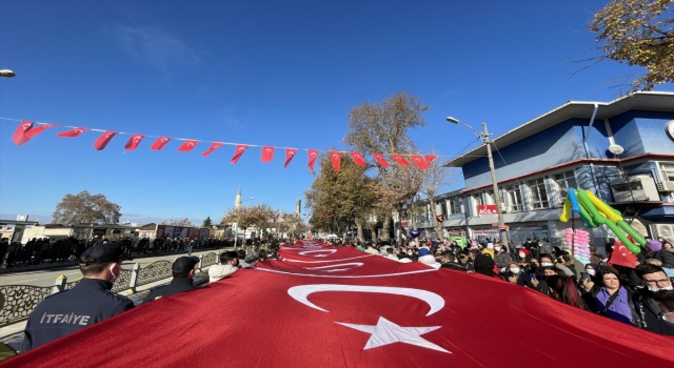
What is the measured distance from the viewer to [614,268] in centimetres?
643

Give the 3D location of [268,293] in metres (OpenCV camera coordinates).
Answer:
(-0.94, 1.51, 3.69)

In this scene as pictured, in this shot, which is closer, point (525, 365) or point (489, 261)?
point (525, 365)

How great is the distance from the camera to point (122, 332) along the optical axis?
201cm

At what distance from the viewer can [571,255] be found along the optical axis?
856cm

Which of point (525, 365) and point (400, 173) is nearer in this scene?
point (525, 365)

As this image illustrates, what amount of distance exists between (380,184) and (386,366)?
2635 cm

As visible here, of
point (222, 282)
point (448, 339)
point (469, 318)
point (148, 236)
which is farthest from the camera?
point (148, 236)

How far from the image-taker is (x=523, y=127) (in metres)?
20.6

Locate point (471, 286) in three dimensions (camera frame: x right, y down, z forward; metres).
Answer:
(2.03, 1.56, 4.07)

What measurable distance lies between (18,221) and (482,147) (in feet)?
125

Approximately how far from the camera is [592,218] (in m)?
9.62

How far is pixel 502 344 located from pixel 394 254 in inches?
441

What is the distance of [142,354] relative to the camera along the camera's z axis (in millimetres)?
1841

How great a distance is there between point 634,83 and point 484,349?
373 inches

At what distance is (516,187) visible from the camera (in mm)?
22594

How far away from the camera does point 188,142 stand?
441 inches

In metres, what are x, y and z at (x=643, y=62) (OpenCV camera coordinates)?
(8.04, -3.18, 7.05)

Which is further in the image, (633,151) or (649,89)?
(633,151)

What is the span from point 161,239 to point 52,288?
2835 centimetres

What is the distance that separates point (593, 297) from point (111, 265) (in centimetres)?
649

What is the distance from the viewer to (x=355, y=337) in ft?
7.86

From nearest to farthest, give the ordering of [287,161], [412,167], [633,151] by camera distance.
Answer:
1. [287,161]
2. [633,151]
3. [412,167]
